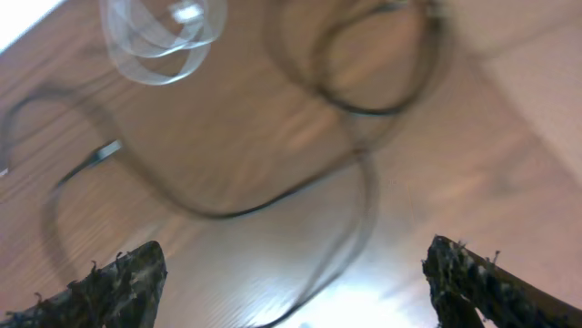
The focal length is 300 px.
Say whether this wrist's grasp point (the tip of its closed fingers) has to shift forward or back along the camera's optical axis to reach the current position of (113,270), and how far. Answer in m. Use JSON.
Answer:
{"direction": "back", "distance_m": 0.019}

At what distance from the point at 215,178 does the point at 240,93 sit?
0.117 metres

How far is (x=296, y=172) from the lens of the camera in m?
0.391

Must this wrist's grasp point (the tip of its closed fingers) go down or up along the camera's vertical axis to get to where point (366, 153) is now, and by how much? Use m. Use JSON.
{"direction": "up", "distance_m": 0.047}

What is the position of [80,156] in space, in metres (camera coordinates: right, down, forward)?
(-0.280, -0.009, 0.394)

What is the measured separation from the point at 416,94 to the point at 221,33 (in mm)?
270

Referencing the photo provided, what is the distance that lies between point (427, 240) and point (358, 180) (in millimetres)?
121

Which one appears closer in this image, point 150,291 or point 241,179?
point 150,291

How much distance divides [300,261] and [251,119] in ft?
0.650

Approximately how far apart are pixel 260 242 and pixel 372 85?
25.6 cm

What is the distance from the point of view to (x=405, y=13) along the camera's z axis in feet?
1.273

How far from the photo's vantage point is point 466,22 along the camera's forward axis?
38.6 centimetres

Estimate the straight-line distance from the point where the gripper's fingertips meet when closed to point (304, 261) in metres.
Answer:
0.313

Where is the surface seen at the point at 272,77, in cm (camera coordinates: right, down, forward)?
(-2.1, -11.2, 39.1)

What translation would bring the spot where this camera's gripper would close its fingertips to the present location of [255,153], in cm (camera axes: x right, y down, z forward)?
(-4.2, -4.7, 29.7)

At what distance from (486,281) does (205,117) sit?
1.209ft

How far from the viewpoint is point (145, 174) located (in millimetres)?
393

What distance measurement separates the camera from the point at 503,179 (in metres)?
0.388

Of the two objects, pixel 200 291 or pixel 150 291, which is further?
pixel 200 291

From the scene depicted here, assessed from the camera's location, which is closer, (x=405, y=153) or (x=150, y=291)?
(x=150, y=291)

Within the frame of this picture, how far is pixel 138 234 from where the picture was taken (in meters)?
0.394

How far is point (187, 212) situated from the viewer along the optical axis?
0.393 metres

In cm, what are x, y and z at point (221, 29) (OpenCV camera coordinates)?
(-8.9, -17.7, 39.1)

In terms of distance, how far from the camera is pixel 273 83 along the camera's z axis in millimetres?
391

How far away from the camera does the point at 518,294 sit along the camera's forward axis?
63 millimetres
